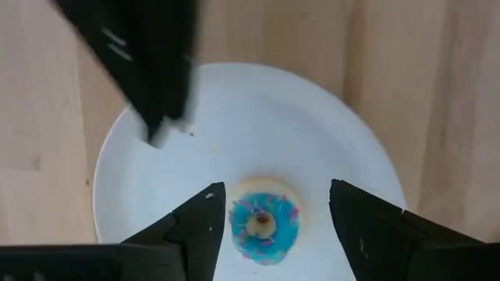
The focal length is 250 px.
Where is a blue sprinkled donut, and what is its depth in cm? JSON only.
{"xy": [262, 227], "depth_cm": 15.7}
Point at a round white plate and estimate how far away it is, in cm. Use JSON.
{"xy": [313, 133], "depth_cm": 14.3}
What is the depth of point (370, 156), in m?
0.13
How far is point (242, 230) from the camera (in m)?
0.16
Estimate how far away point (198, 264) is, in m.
0.07
